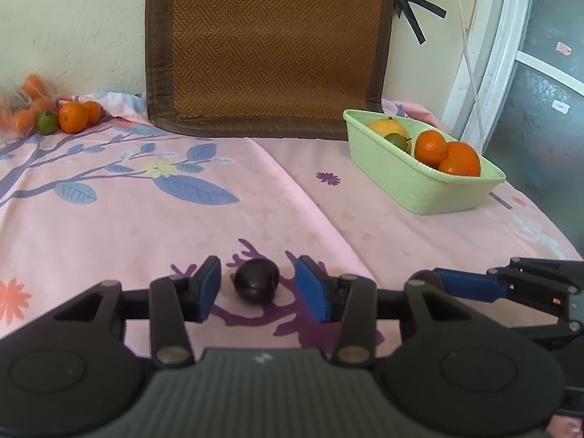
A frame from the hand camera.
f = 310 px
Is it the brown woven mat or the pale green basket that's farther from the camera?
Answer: the brown woven mat
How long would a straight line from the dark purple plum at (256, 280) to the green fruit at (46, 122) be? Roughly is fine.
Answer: 300 millimetres
